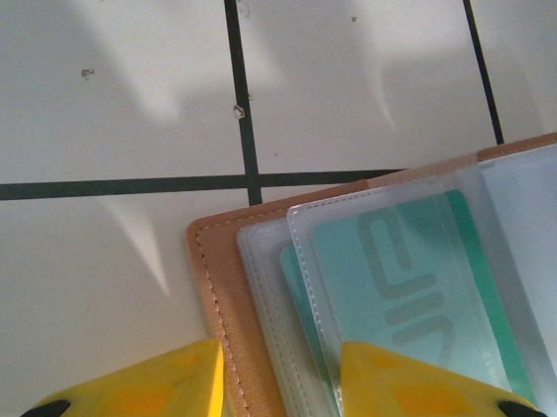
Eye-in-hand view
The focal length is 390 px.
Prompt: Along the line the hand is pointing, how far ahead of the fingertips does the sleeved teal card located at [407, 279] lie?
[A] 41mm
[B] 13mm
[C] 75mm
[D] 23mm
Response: D

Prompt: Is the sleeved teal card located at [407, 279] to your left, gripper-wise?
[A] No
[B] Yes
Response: A

